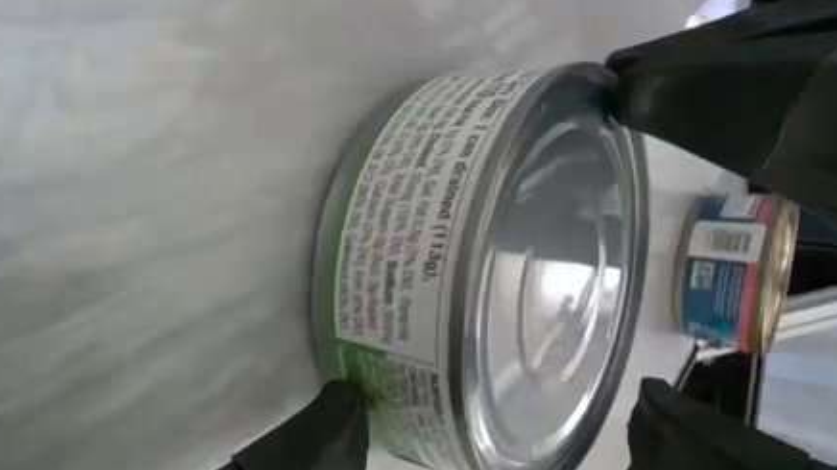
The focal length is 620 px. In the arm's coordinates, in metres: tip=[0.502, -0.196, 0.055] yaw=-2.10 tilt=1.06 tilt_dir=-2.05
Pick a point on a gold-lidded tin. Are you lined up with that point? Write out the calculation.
Gold-lidded tin: at (738, 240)
Going straight down, the gripper lands at: (491, 412)
Gap right in the picture ≈ 0.230 m
Gap up in the picture ≈ -0.009 m (as if seen from straight overhead; perspective puts the point's pixel above the landing spot)
Picture right, in the arm's axes = (cos(yaw), sin(yaw)) = (cos(-2.10), sin(-2.10)) = (-0.505, -0.863)
Picture up, in the arm's axes = (-sin(yaw), cos(yaw)) = (0.863, -0.505)
Move = gap right × picture right + gap up × picture up = 0.230 × (-0.505, -0.863) + (-0.009) × (0.863, -0.505) = (-0.124, -0.194) m
Goal = tip + move = (0.502, -0.196) + (-0.124, -0.194) = (0.378, -0.390) m
Distance to move = √((-0.124)² + (-0.194)²) = 0.230 m
Lined up (within 0.02 m)? 0.230 ≥ 0.02, so no
